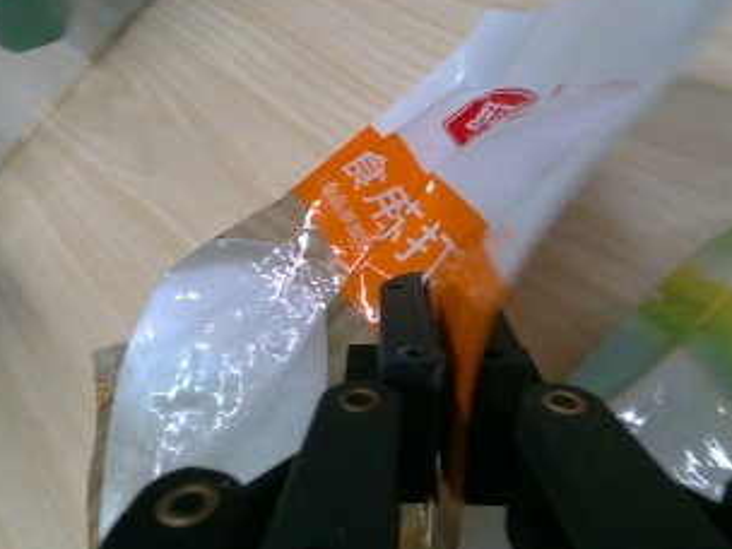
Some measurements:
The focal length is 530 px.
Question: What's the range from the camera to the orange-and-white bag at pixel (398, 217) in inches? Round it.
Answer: Approximately 6 inches.

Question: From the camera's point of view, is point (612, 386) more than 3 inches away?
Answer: yes

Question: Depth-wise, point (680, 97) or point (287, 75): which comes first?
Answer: Point (680, 97) is in front.

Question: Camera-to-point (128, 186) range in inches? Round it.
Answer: Estimated at 9 inches.

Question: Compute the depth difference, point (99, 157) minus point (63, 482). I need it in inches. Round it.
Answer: It's 2 inches deeper.

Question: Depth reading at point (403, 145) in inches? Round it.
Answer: About 7 inches.

